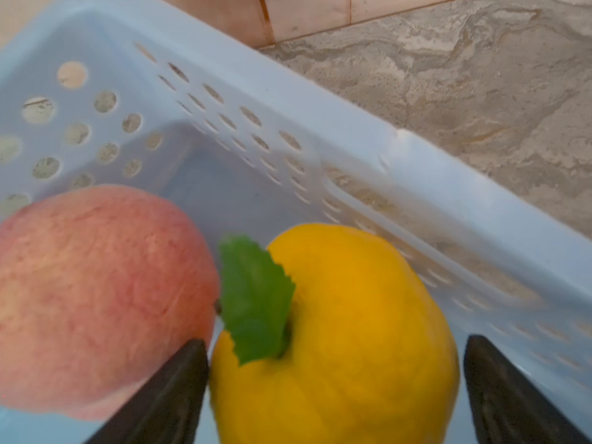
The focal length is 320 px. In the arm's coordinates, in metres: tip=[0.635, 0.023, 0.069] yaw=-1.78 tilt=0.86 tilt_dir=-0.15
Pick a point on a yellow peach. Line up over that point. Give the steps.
Yellow peach: pixel (341, 367)
Going straight down, the gripper lands at: (336, 357)
Gap right in the picture ≈ 0.003 m
Gap up in the picture ≈ 0.002 m
Picture right, in the arm's axes = (cos(yaw), sin(yaw)) = (cos(-1.78), sin(-1.78)) = (-0.208, -0.978)
Picture up, in the arm's axes = (-sin(yaw), cos(yaw)) = (0.978, -0.208)
Move = gap right × picture right + gap up × picture up = 0.003 × (-0.208, -0.978) + 0.002 × (0.978, -0.208) = (0.001, -0.003) m
New position = tip + move = (0.635, 0.023) + (0.001, -0.003) = (0.636, 0.020) m
Distance to move = √(0.001² + (-0.003)²) = 0.003 m
Lined up already (within 0.02 m)? 0.003 < 0.02, so yes
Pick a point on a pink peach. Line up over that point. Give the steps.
Pink peach: pixel (79, 294)
Going straight down, the gripper lands at: (336, 357)
Gap right in the picture ≈ -0.065 m
Gap up in the picture ≈ 0.015 m
Picture right, in the arm's axes = (cos(yaw), sin(yaw)) = (cos(-1.78), sin(-1.78)) = (-0.208, -0.978)
Picture up, in the arm's axes = (-sin(yaw), cos(yaw)) = (0.978, -0.208)
Move = gap right × picture right + gap up × picture up = -0.065 × (-0.208, -0.978) + 0.015 × (0.978, -0.208) = (0.028, 0.060) m
New position = tip + move = (0.635, 0.023) + (0.028, 0.060) = (0.663, 0.083) m
Distance to move = √(0.028² + 0.060²) = 0.066 m
Lined up already (within 0.02 m)? 0.066 ≥ 0.02, so no
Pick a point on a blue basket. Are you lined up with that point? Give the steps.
Blue basket: pixel (438, 172)
Going straight down, the gripper lands at: (336, 357)
Gap right in the picture ≈ 0.026 m
Gap up in the picture ≈ 0.040 m
Picture right, in the arm's axes = (cos(yaw), sin(yaw)) = (cos(-1.78), sin(-1.78)) = (-0.208, -0.978)
Picture up, in the arm's axes = (-sin(yaw), cos(yaw)) = (0.978, -0.208)
Move = gap right × picture right + gap up × picture up = 0.026 × (-0.208, -0.978) + 0.040 × (0.978, -0.208) = (0.034, -0.034) m
New position = tip + move = (0.635, 0.023) + (0.034, -0.034) = (0.669, -0.011) m
Distance to move = √(0.034² + (-0.034)²) = 0.048 m
Lined up (within 0.02 m)? 0.048 ≥ 0.02, so no
